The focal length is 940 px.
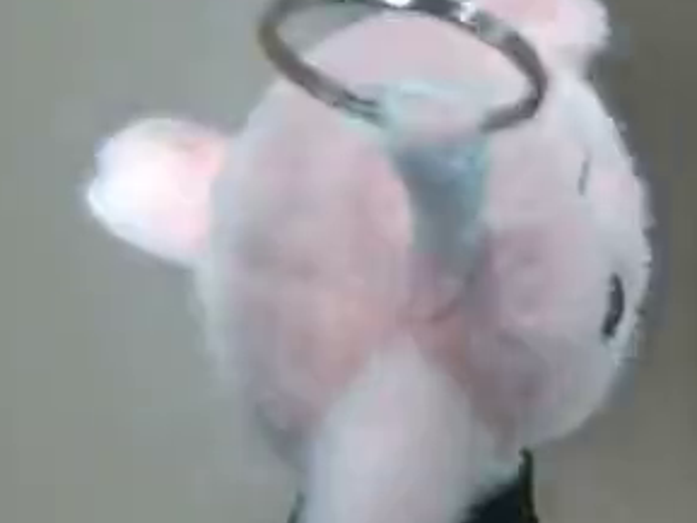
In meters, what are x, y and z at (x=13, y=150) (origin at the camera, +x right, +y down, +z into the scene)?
(-0.136, -0.047, 0.404)

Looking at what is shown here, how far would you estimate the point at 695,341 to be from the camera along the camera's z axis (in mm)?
390

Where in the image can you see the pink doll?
(411,275)

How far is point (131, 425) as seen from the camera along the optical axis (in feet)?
1.363

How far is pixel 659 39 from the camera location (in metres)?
0.375

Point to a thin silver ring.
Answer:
(401, 46)

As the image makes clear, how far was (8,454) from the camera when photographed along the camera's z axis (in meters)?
0.421

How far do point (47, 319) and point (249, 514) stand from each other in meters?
0.118

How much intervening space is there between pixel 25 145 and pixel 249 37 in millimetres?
102

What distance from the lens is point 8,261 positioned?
0.410 metres

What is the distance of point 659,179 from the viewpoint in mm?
383

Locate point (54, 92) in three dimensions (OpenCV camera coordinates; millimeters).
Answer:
(-119, -70, 399)

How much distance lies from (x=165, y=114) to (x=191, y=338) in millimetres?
94

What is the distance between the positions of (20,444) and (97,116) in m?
0.141

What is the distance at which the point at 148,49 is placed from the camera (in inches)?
15.50

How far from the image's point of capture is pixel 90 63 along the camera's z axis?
1.300 ft
